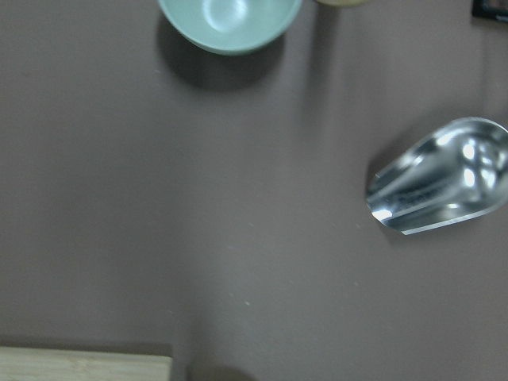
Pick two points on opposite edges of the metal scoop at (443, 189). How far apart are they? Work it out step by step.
Real size ≈ 9.7 cm
Opposite edges: (428, 136), (453, 223)
Size in the image = √((453 - 428)² + (223 - 136)²) = 91 px
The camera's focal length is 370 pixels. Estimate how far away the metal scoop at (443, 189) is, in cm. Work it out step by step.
Depth = focal length × real size / size in the image = 370 × 9.7 / 91 = 39.4 cm
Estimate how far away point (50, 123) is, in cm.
37.6
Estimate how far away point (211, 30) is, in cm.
37.8
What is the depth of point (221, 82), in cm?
39.1
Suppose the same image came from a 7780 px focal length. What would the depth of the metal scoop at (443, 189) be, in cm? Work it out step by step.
Depth = focal length × real size / size in the image = 7780 × 9.7 / 91 = 829.3 cm
